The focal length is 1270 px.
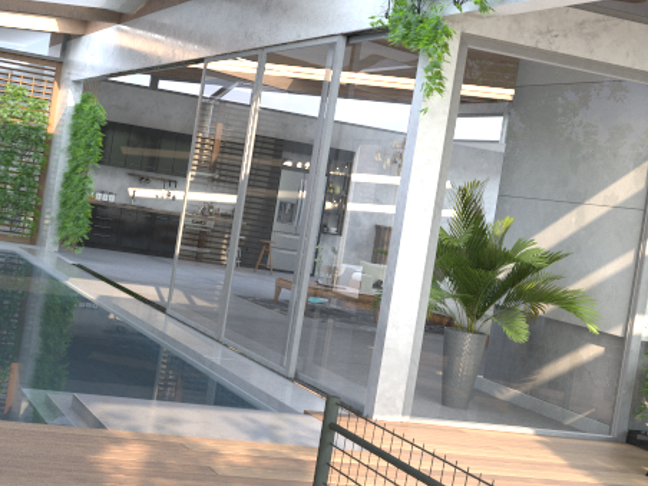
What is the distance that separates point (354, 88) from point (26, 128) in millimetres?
12005

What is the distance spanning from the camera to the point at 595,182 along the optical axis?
912cm

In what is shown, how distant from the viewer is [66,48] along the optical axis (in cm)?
2079

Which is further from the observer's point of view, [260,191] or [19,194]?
[19,194]

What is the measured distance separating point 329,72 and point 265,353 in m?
2.37

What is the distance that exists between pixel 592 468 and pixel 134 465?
10.8 feet

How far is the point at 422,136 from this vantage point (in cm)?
851

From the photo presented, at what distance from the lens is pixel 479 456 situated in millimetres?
7799

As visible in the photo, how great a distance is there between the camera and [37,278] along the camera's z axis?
1567cm

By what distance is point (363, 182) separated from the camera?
9.42 m

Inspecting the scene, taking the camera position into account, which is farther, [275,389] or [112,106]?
[112,106]

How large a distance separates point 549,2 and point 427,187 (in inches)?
66.7

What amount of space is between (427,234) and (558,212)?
3.46ft

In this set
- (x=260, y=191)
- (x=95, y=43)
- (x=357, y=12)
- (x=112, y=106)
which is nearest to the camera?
(x=357, y=12)

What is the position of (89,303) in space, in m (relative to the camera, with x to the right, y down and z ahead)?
(-2.56, 0.66, 13.80)

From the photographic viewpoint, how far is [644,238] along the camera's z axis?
9.30 m

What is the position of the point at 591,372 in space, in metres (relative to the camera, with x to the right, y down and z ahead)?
(1.91, 0.92, 9.24)

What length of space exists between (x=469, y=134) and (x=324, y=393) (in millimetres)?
2250

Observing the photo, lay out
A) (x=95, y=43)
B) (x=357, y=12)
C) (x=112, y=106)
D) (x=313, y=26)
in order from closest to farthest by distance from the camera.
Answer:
1. (x=357, y=12)
2. (x=313, y=26)
3. (x=95, y=43)
4. (x=112, y=106)

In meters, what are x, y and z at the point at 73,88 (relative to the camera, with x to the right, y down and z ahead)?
(-4.00, -2.48, 20.11)

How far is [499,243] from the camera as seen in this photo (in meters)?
8.86

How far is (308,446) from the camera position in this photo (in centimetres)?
722

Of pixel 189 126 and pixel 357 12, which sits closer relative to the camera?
pixel 357 12
